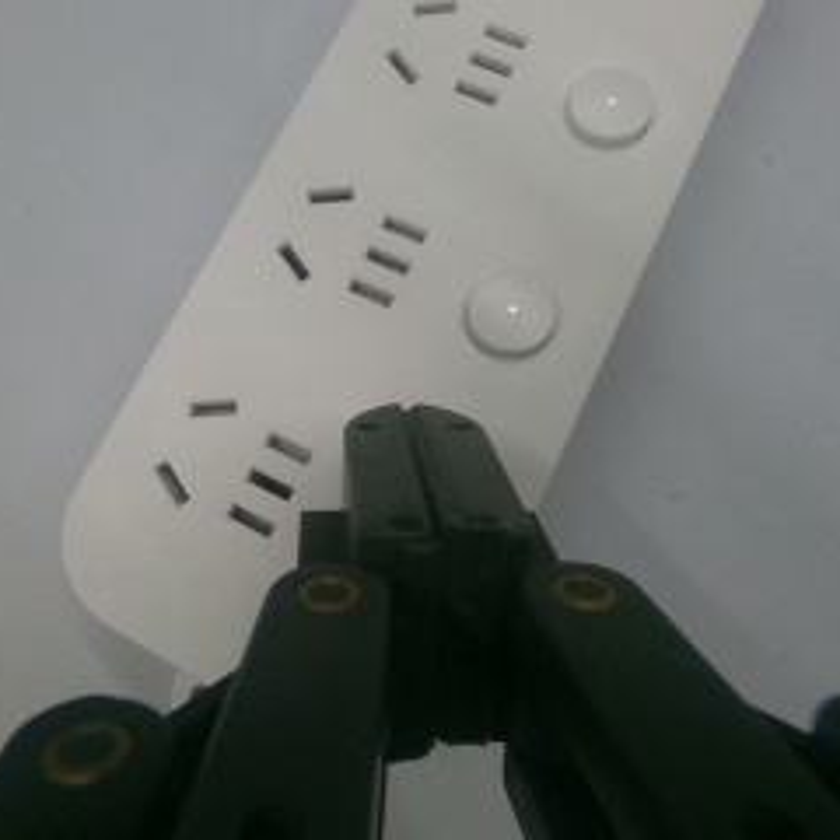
what depth is the round button located at (512,316) at
Give it in inches. 4.8 inches.
Estimate, in the real 3D scene, the distance from the round button located at (512,316) to the sockets located at (355,253). Give it in inches. 1.1 inches.
Tell me how wide the round button located at (512,316) is. Give it in inches. 0.5 inches.
